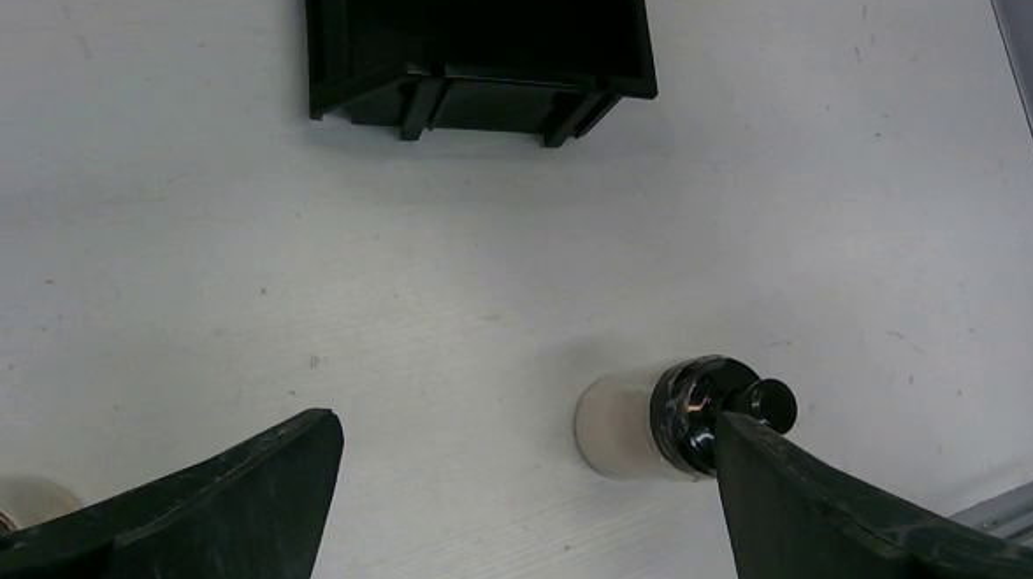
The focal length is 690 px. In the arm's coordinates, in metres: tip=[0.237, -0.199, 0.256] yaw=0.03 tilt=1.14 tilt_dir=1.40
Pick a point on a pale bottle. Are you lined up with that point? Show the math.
Pale bottle: at (624, 427)
Where the gripper would land if it went straight down: (359, 469)
Gap right in the picture ≈ 0.122 m
Gap up in the picture ≈ 0.022 m
Picture right, in the arm's axes = (cos(yaw), sin(yaw)) = (cos(0.03), sin(0.03)) = (1.000, 0.030)
Picture up, in the arm's axes = (-sin(yaw), cos(yaw)) = (-0.030, 1.000)
Move = gap right × picture right + gap up × picture up = 0.122 × (1.000, 0.030) + 0.022 × (-0.030, 1.000) = (0.121, 0.026) m
Goal = tip + move = (0.237, -0.199) + (0.121, 0.026) = (0.358, -0.173) m
Length of the move = √(0.121² + 0.026²) = 0.124 m
Lined up (within 0.02 m)? 0.124 ≥ 0.02, so no
